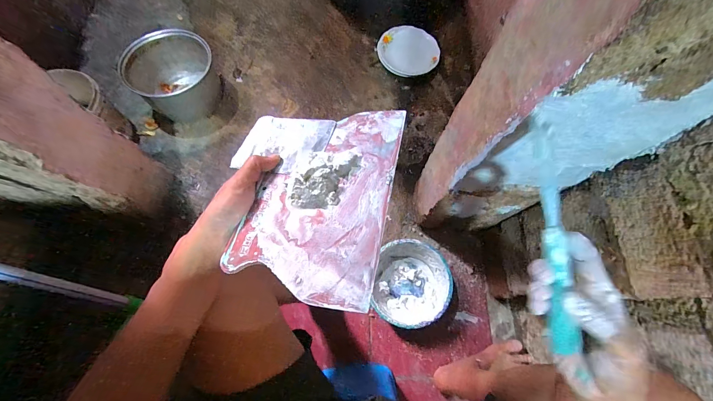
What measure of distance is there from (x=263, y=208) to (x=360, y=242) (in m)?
0.109

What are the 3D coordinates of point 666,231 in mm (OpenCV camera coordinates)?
(355, 35, 345)

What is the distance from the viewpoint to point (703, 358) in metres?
0.353

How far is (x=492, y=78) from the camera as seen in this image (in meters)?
0.385

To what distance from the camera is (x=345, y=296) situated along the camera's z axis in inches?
8.65

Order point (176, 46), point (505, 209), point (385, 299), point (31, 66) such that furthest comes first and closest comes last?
point (176, 46) → point (385, 299) → point (505, 209) → point (31, 66)

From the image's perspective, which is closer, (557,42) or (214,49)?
(557,42)

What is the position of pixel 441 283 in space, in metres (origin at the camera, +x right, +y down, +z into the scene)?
(0.210, 0.205, 0.740)

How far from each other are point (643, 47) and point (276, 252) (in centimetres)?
31.9

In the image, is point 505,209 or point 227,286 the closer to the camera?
point 227,286

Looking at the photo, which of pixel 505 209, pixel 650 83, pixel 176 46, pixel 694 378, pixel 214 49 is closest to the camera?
pixel 650 83

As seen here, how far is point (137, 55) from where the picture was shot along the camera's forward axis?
86.0cm

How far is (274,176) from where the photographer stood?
31.6 centimetres

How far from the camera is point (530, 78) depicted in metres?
0.310

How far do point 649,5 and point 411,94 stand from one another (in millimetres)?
873

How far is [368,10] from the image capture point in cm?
105.1

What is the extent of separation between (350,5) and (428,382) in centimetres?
118.0

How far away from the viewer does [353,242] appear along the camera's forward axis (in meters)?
0.245

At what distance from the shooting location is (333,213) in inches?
10.52

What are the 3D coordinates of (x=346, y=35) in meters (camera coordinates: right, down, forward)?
(-0.035, -0.588, 1.073)

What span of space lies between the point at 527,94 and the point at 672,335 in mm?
371

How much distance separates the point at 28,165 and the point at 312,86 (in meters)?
0.740

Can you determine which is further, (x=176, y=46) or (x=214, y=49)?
(x=214, y=49)
